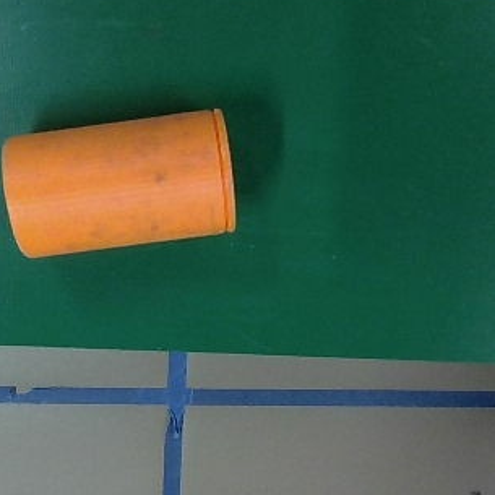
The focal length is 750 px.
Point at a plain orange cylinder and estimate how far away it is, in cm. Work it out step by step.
Position in the image: (135, 182)
Edges: (5, 199), (230, 169)
Span in pixels = sqrt((230 - 5)^2 + (199 - 169)^2) = 227 px
Physical span: about 7.9 cm
Depth = focal length * physical span / span in pixels = 750 * 7.9 / 227 = 26.1 cm
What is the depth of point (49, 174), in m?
0.263
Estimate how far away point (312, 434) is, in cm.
42.2
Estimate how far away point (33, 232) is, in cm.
27.0
